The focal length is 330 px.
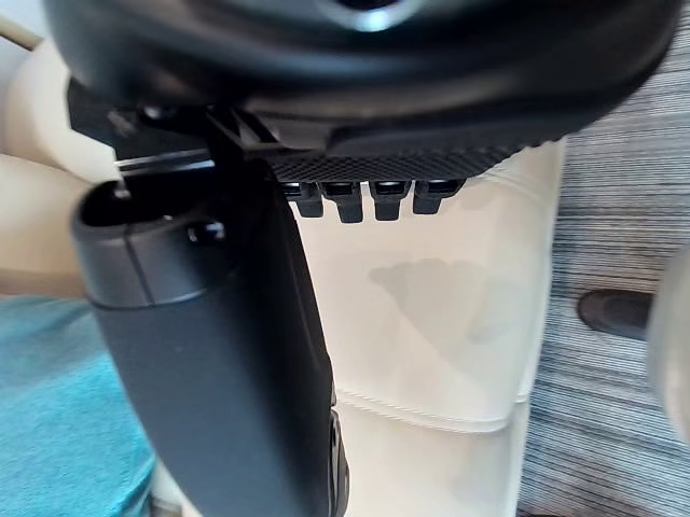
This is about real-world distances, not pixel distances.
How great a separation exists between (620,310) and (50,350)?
2.483 ft

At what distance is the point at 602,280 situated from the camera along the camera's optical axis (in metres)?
0.539

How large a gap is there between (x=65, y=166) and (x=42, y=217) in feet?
0.334

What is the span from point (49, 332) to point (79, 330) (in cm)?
4.1

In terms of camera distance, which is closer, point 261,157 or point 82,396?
point 261,157

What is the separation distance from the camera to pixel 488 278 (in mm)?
264

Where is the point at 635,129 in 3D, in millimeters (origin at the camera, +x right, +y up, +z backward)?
(472, 221, -535)

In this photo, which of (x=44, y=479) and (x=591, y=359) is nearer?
(x=44, y=479)

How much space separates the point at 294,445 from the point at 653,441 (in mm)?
667

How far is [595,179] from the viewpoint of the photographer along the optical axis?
0.562 m

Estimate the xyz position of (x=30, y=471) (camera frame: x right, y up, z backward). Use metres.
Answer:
(-0.322, -0.210, -0.313)

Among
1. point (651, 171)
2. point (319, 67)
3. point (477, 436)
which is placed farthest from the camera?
point (651, 171)

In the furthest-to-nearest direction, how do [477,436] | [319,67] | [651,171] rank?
[651,171] > [477,436] > [319,67]

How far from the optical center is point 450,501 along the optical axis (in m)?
0.258

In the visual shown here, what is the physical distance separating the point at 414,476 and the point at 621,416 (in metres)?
0.445

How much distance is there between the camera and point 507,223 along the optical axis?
0.266m

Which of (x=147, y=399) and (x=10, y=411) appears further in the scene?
(x=10, y=411)

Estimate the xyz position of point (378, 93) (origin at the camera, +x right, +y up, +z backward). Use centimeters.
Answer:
(0.4, 2.3, -4.4)

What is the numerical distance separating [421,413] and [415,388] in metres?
0.020

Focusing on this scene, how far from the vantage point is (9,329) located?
1.270ft

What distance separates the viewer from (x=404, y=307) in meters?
0.284

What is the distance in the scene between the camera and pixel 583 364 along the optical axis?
53.6 cm

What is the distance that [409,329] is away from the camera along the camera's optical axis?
0.279 metres
